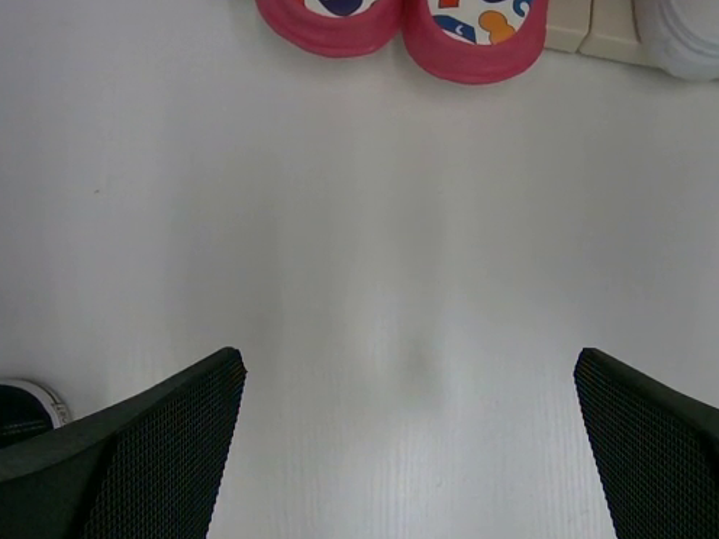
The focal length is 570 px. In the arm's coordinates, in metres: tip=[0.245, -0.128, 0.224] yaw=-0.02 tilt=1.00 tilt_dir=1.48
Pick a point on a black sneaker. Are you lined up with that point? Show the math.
Black sneaker: pixel (3, 413)
Where the gripper would land if lowered straight down: (374, 361)
Offset right in the picture: about -0.192 m
Offset up in the picture: about -0.026 m
Picture right, in the arm's axes = (cos(yaw), sin(yaw)) = (cos(-0.02), sin(-0.02)) = (1.000, -0.020)
Picture up, in the arm's axes = (-sin(yaw), cos(yaw)) = (0.020, 1.000)
Move = offset right * picture right + offset up * picture up = -0.192 * (1.000, -0.020) + (-0.026) * (0.020, 1.000) = (-0.193, -0.022) m
Goal = tip + move = (0.245, -0.128) + (-0.193, -0.022) = (0.052, -0.150) m
Length of the move = sqrt((-0.193)^2 + (-0.022)^2) = 0.194 m
Lined up (within 0.02 m)? 0.194 >= 0.02, so no
